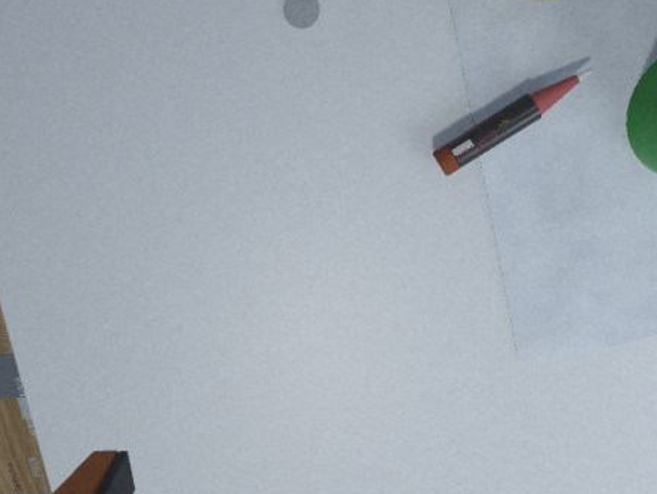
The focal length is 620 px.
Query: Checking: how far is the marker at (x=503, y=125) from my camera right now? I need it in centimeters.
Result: Estimated at 37.3cm.
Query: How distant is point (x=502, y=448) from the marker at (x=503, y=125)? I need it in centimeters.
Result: Somewhere around 25.8cm.
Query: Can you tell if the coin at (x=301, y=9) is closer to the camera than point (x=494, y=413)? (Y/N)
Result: Y.
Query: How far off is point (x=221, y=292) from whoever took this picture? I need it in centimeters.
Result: Roughly 43.4cm.
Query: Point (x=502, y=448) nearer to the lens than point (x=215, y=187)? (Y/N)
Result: N.
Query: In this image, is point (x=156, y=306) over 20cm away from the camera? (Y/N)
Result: Y.
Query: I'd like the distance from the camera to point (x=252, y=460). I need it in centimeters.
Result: Depth: 48.4cm.
